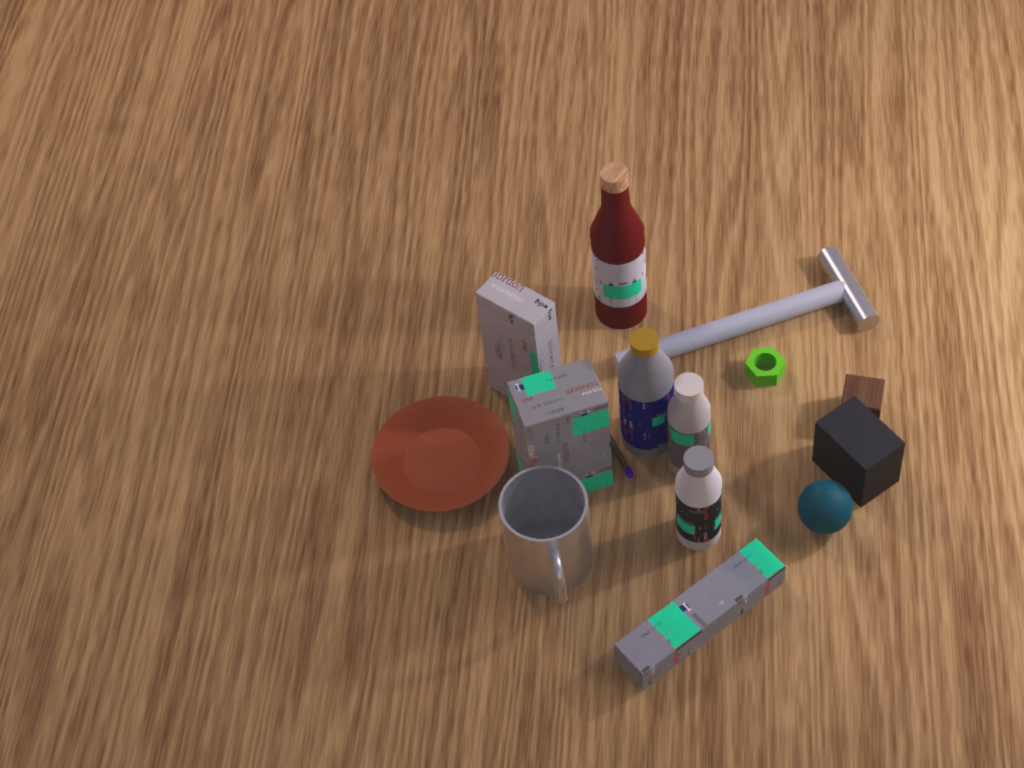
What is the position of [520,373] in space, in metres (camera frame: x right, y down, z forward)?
(0.009, -0.011, 1.955)

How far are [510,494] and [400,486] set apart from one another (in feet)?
0.531

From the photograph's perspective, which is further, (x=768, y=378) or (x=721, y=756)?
(x=768, y=378)

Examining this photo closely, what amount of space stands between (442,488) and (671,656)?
0.327m

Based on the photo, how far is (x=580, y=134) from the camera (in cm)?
224.6

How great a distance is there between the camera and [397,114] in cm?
229.3

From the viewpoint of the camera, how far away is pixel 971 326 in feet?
6.626

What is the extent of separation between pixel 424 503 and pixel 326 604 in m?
0.151

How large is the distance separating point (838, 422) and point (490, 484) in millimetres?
374

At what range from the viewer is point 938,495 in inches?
74.49

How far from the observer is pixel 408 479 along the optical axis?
6.411 feet

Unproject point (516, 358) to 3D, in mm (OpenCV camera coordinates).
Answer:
(5, -28, 1936)

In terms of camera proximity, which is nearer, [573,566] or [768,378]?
[573,566]

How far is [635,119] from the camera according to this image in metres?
2.254

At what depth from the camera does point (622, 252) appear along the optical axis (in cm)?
194.9

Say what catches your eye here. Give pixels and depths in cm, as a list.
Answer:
- mug (544, 516): 189.8 cm
- hammer (780, 310): 202.6 cm

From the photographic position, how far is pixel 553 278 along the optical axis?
6.926 feet
